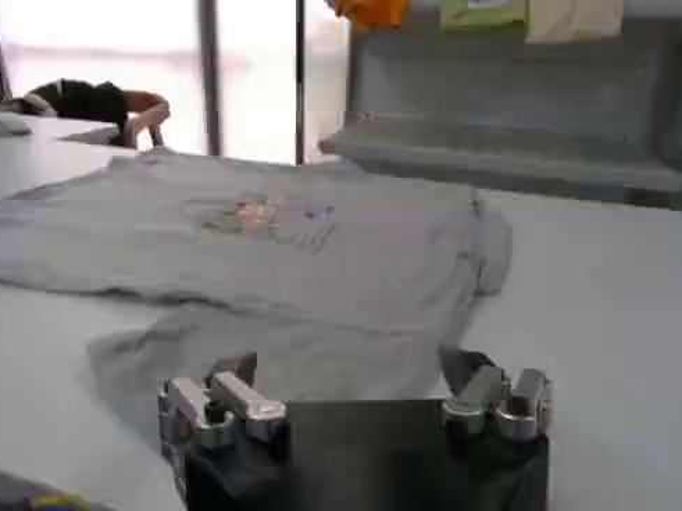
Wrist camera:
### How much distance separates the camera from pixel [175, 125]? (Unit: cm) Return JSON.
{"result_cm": 214.1}

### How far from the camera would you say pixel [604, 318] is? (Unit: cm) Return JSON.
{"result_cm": 36.2}

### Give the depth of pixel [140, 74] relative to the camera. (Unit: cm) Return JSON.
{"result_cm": 209.6}

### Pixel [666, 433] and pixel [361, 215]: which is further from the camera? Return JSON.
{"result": "pixel [361, 215]"}

